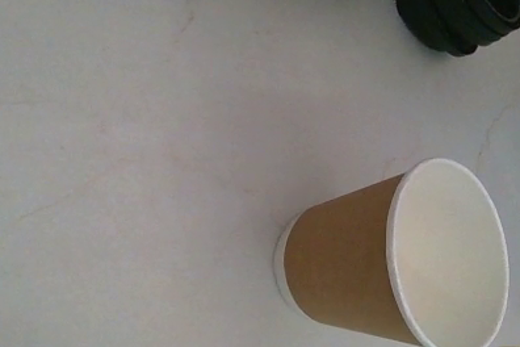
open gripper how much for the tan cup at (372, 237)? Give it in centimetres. 10.7 centimetres
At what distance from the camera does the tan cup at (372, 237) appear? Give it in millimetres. 213 millimetres
